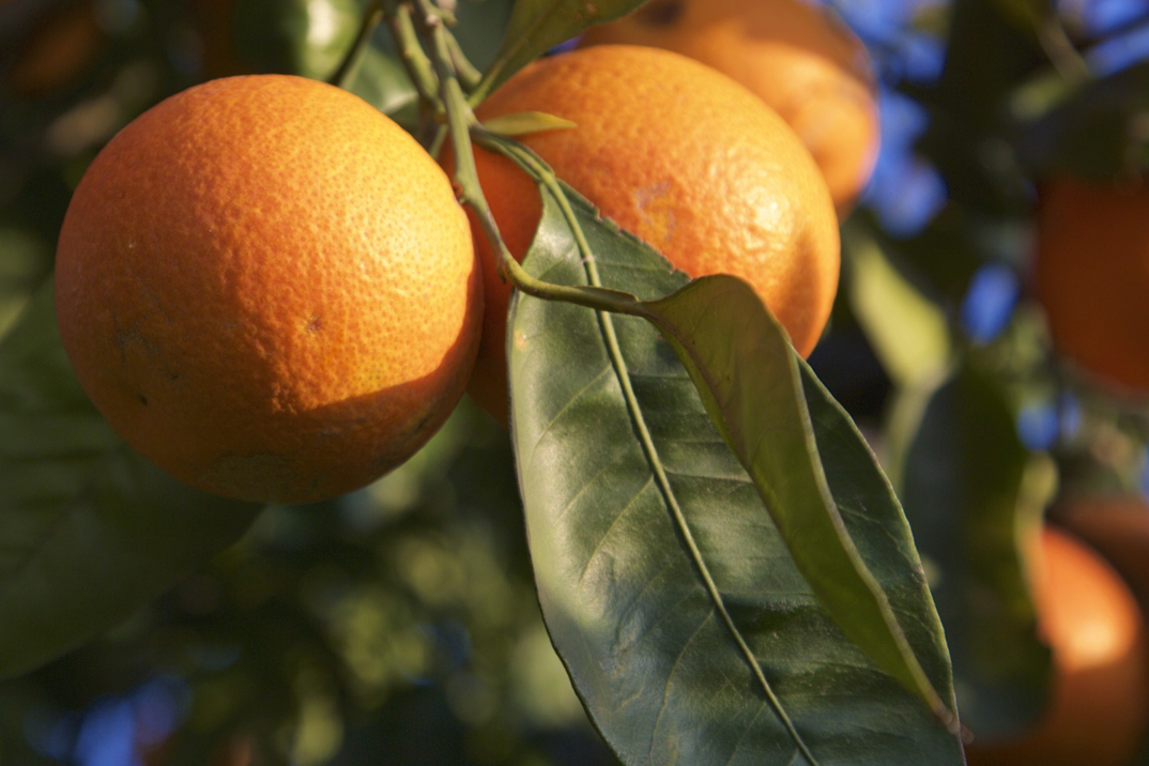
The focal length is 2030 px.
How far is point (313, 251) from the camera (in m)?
0.343
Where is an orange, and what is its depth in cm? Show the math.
Position in the image: (269, 287)
Opposite edges: (118, 137), (418, 445)
Span in the image = √((418 - 118)² + (445 - 137)²) = 430 px
True span ≈ 7.4 cm
Depth = focal length · true span / span in the image = 2030 · 7.4 / 430 = 34.9 cm
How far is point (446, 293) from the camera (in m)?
0.355
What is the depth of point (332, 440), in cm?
35.3
